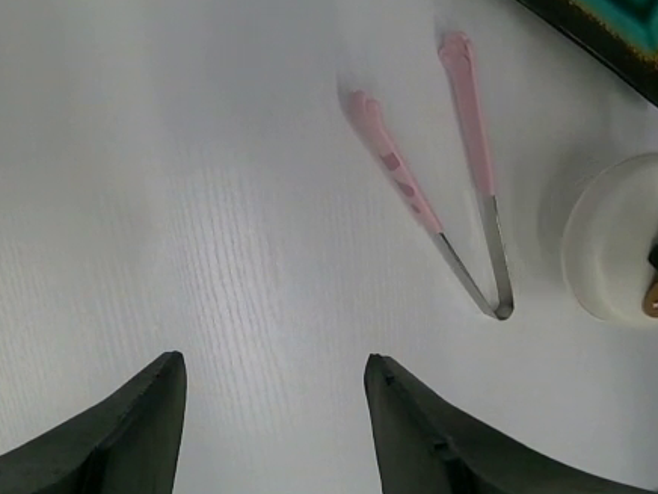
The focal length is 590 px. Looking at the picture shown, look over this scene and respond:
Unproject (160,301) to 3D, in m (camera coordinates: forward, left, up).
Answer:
(0.324, 0.095, -0.031)

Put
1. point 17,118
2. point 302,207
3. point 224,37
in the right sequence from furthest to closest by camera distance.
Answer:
point 302,207 > point 224,37 > point 17,118

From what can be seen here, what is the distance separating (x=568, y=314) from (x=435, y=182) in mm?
148

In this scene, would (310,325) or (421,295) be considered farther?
(421,295)

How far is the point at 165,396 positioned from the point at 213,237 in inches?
8.60

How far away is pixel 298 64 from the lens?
1.095 ft

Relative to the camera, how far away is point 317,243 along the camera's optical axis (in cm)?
35.3

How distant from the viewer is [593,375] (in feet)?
1.472

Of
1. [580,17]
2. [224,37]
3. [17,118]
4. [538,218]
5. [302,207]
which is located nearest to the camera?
[17,118]

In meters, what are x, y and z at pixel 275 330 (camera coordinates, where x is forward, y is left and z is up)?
(0.352, 0.033, -0.050)

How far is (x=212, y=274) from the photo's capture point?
0.333 metres

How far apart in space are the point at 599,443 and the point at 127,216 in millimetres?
392

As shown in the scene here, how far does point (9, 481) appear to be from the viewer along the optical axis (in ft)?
0.212

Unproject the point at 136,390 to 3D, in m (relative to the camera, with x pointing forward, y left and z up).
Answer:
(0.111, 0.037, -0.028)

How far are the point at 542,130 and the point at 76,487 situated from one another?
386 millimetres

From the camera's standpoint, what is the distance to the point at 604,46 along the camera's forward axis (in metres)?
0.383

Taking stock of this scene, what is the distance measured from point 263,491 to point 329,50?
0.271 m

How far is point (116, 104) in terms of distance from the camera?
302mm

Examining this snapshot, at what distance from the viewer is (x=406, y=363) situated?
0.389 m

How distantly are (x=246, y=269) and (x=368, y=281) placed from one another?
0.079 metres

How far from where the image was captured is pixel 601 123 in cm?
41.4

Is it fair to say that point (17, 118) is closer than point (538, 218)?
Yes

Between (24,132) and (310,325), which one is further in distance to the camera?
(310,325)
